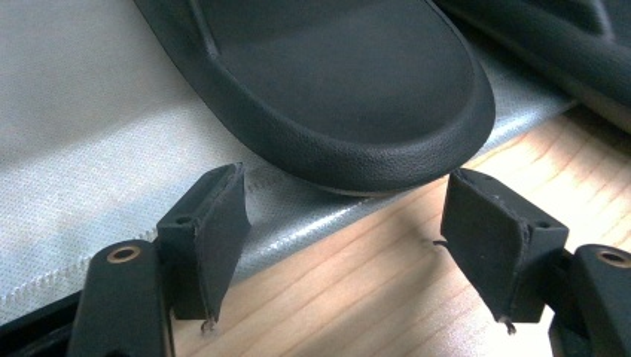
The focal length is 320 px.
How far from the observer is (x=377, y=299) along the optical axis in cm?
10.0

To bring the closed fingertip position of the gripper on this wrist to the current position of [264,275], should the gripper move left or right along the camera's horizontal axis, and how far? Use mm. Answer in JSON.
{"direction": "left", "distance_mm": 27}

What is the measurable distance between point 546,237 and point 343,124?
0.053m

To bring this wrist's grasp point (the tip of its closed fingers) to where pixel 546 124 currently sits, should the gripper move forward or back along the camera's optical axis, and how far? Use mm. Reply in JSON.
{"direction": "forward", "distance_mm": 25}

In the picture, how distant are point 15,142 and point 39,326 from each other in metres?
0.103

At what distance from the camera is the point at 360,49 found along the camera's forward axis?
0.105 m

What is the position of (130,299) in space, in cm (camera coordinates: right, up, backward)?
(-3.0, -2.0, -5.2)

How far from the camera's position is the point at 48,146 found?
4.87 inches

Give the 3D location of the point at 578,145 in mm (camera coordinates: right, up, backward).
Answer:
(109, 14, -132)

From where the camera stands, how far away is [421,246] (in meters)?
0.108

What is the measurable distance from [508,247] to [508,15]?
105mm

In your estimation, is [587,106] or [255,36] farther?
[587,106]

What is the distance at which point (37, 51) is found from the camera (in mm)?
152

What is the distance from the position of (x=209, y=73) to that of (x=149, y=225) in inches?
2.13

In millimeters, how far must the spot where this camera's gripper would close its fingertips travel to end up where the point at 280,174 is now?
25

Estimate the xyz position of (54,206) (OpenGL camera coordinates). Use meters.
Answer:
(-0.090, -0.010, -0.111)

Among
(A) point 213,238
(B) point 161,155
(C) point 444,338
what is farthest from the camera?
(B) point 161,155

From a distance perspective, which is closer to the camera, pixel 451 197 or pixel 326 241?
pixel 451 197

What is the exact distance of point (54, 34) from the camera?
0.520 ft

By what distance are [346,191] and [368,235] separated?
0.096ft

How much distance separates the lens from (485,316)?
9.7 centimetres

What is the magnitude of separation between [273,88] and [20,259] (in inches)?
3.79

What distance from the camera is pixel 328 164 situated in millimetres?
85

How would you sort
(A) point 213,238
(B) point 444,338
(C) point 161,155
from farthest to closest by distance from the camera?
(C) point 161,155, (B) point 444,338, (A) point 213,238

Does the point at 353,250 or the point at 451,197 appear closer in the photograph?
the point at 451,197

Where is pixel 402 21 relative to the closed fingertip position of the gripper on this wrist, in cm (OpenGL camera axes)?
(2.1, 6.2, -0.1)

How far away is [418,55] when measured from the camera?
0.342ft
